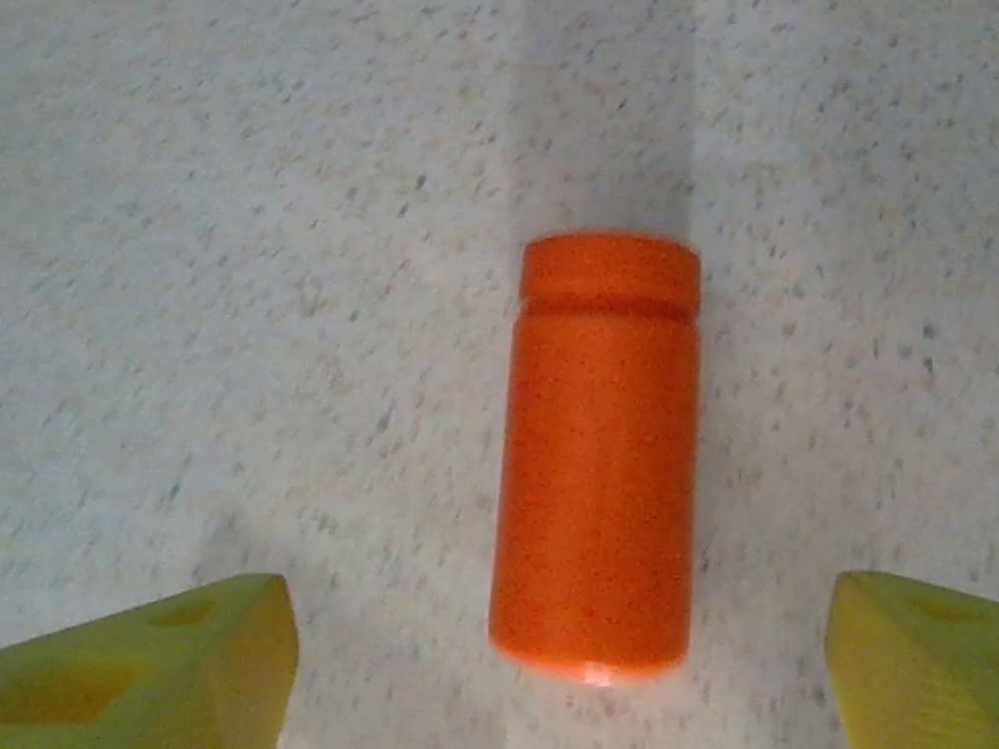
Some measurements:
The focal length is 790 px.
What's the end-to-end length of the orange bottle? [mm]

109 mm

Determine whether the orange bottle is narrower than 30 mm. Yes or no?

No

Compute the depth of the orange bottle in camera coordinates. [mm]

189 mm

